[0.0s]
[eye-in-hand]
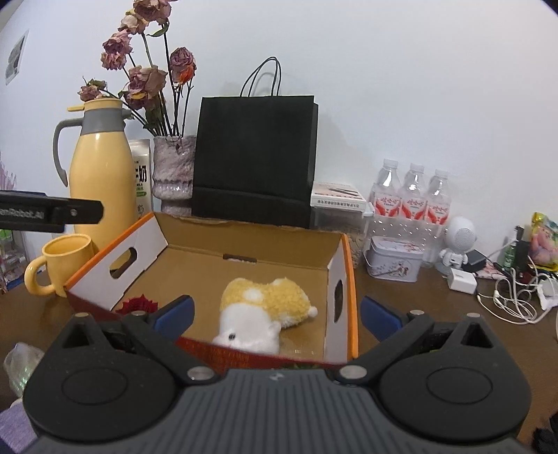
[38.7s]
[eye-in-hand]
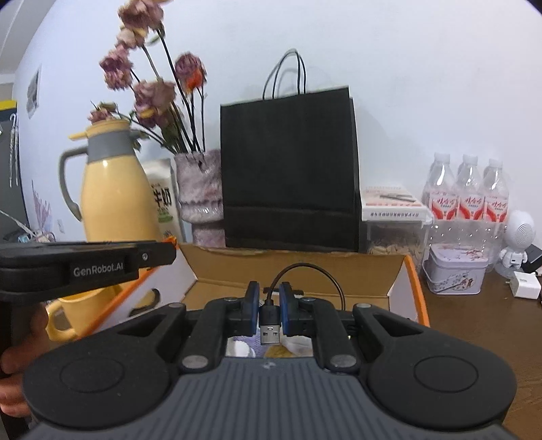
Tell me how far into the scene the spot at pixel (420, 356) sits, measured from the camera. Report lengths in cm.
~5.0 centimeters

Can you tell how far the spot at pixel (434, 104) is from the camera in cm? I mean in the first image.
~46.2 centimeters

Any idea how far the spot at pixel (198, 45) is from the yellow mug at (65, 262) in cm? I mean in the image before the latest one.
~60.7 centimeters

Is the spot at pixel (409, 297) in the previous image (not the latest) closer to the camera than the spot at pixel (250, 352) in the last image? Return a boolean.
False

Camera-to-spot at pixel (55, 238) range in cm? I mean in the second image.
~124.5 centimeters

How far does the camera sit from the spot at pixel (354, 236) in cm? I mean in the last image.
~39.7 centimeters

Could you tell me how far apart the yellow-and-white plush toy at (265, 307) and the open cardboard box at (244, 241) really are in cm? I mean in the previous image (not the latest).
~17.3 centimeters

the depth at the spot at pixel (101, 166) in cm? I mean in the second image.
~32.1 centimeters

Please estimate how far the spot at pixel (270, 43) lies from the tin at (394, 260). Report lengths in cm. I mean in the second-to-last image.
~56.2 centimeters

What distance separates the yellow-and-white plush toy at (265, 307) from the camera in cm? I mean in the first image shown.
~26.1 centimeters

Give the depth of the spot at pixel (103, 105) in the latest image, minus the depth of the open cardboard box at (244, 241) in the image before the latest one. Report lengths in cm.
6.5 centimeters

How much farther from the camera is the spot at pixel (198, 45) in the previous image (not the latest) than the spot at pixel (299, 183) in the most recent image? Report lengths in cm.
12.2 centimeters

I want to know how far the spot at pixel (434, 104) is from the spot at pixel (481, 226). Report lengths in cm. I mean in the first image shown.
~32.1 centimeters

